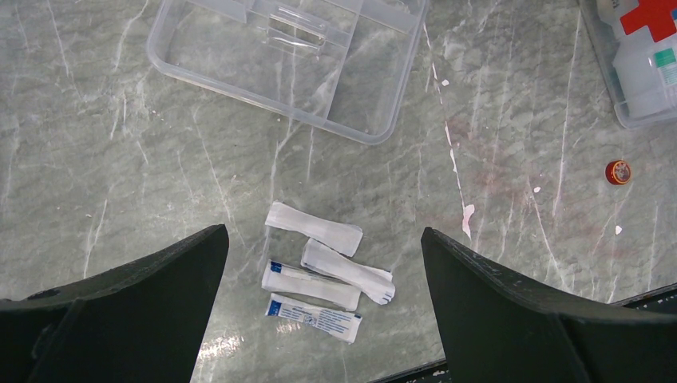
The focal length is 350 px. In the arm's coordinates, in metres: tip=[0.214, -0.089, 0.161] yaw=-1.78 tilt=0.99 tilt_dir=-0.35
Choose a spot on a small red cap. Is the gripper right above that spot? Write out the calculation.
Small red cap: pixel (619, 171)
Going straight down, the gripper lands at: (295, 229)
Gap right in the picture ≈ 0.339 m
Gap up in the picture ≈ 0.062 m
Picture right, in the arm's axes = (cos(yaw), sin(yaw)) = (cos(-1.78), sin(-1.78)) = (-0.208, -0.978)
Picture up, in the arm's axes = (-sin(yaw), cos(yaw)) = (0.978, -0.208)
Move = gap right * picture right + gap up * picture up = 0.339 * (-0.208, -0.978) + 0.062 * (0.978, -0.208) = (-0.010, -0.344) m
New position = tip + move = (0.214, -0.089) + (-0.010, -0.344) = (0.204, -0.433) m
Distance to move = sqrt((-0.010)^2 + (-0.344)^2) = 0.344 m
Lined up (within 0.02 m)? 0.344 >= 0.02, so no
